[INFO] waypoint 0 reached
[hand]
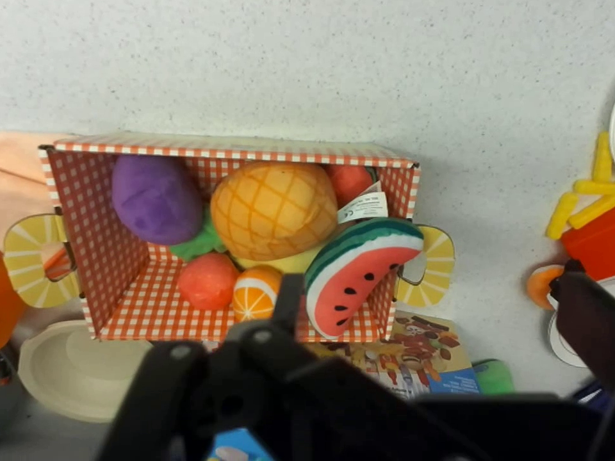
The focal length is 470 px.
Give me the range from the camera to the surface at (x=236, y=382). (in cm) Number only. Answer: 11.4
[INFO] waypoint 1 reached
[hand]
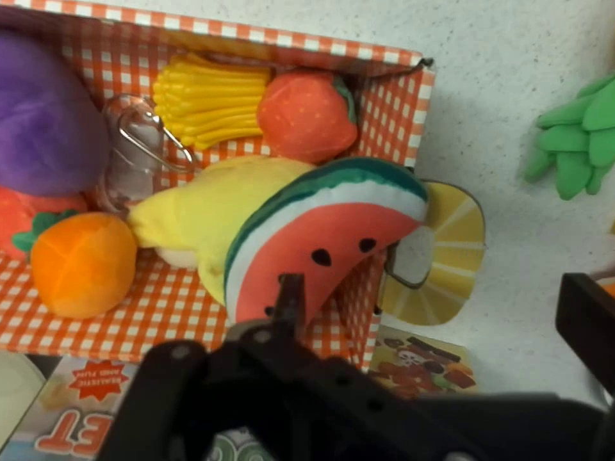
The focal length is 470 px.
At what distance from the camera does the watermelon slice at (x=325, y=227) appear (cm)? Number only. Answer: 19.2
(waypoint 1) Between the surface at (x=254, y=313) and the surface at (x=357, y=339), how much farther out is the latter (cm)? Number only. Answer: 5.7
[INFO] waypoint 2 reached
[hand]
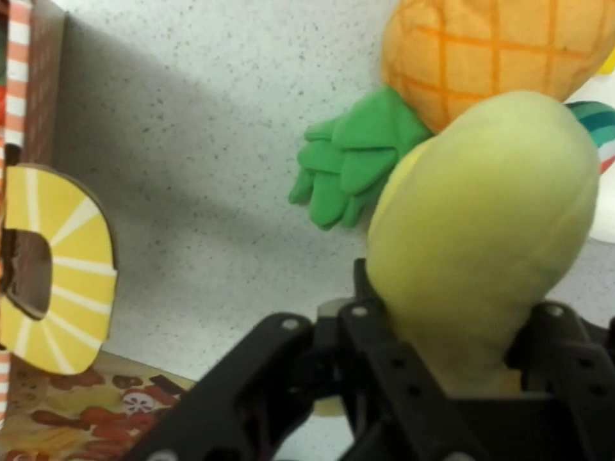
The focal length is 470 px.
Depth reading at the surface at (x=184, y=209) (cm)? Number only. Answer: 27.3
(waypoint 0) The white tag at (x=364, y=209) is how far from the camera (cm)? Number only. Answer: 37.3
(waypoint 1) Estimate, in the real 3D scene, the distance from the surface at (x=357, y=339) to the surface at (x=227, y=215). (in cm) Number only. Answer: 10.3
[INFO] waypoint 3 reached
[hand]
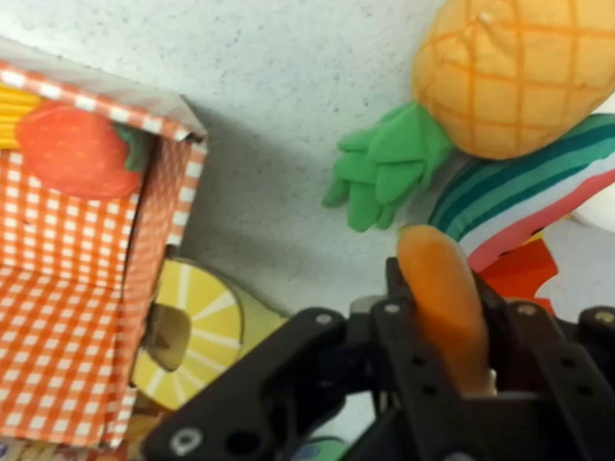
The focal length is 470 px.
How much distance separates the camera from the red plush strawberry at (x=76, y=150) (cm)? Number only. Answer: 21.0
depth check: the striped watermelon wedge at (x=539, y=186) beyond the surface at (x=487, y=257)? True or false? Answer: False.
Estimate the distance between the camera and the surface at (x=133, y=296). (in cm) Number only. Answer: 25.7
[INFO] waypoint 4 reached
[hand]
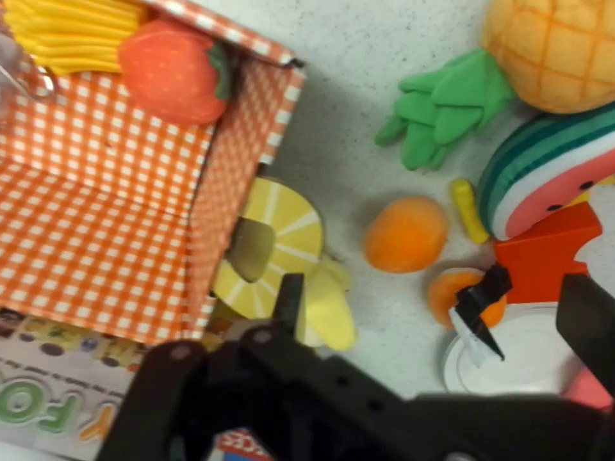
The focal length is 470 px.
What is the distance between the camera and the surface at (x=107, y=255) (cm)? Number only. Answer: 29.0
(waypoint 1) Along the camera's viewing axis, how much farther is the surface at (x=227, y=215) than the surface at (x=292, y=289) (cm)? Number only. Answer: 11.9
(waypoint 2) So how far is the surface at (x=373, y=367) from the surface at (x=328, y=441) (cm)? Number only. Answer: 31.4
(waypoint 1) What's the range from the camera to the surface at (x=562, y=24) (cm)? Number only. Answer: 26.7
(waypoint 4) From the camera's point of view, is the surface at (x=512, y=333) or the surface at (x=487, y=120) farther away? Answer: surface at (x=512, y=333)
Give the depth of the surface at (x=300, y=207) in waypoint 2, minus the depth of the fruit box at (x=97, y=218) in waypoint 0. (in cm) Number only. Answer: -12.1
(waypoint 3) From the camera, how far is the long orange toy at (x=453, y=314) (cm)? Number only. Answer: 13.1
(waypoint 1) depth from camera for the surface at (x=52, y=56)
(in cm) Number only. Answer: 24.9
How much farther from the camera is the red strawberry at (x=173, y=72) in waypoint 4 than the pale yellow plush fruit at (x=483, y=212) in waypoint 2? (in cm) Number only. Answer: 11.8
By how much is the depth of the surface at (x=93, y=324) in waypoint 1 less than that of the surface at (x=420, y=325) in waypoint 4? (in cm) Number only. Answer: 13.2
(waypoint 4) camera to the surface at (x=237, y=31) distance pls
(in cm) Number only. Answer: 17.5
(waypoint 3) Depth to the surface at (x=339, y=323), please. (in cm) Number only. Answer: 12.0
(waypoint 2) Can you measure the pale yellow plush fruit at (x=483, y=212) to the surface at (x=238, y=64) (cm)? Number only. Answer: 17.0
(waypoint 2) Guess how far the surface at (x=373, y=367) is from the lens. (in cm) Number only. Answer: 9.5
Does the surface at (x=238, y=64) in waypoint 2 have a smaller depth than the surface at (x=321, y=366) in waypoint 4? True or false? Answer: False.
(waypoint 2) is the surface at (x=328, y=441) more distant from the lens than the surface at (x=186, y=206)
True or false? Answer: True.
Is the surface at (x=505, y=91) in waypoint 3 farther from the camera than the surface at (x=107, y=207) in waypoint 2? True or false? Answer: False.
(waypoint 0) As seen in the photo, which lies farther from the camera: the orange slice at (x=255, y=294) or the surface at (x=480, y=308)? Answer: surface at (x=480, y=308)
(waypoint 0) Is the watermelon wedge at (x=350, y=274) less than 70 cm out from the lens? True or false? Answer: True.
